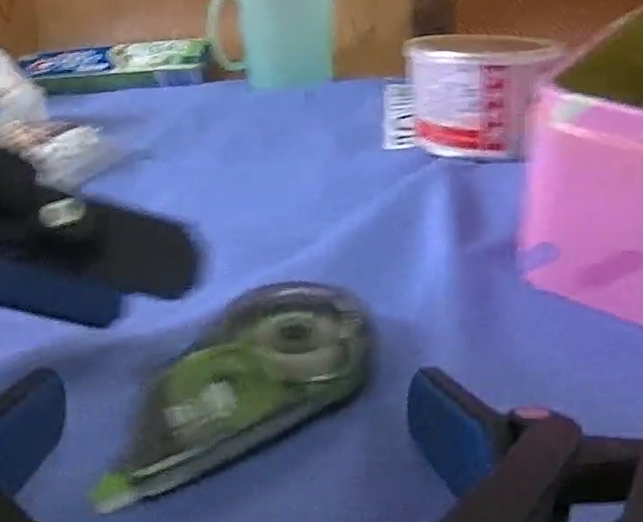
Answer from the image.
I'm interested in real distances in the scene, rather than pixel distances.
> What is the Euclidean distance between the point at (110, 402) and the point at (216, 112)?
30.1 cm
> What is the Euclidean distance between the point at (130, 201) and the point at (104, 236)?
19.3 cm
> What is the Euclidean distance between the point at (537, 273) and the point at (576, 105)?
6.1 cm
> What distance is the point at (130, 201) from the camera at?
31.2 cm
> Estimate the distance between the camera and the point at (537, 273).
22.0 cm
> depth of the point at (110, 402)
18.2 cm
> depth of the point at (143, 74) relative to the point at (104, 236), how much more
42.4 cm
